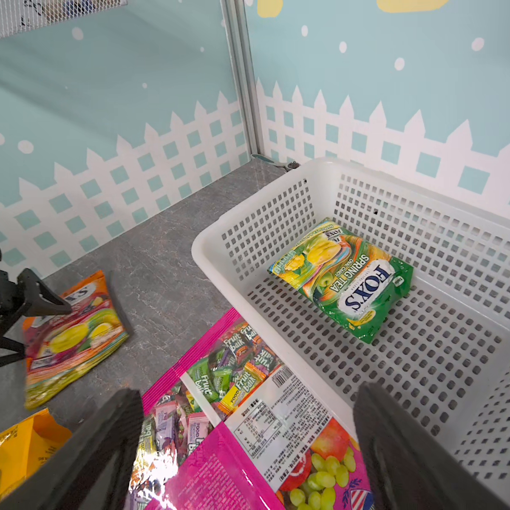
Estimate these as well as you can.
Which of these is nearer to the robot's fingertips: the green-yellow bag near (345, 277) or the big magenta bag near (213, 477)?
The big magenta bag.
